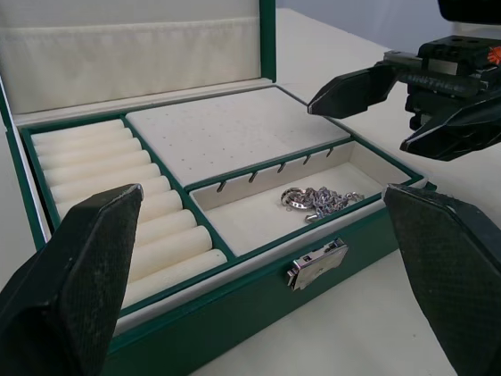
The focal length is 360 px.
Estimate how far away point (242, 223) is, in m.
0.20
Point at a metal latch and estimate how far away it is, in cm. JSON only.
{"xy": [316, 262], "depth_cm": 16.5}
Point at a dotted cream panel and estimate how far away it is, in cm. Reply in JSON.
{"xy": [234, 130], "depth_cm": 25.6}
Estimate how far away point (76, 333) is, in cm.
6.1
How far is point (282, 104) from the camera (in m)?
0.30
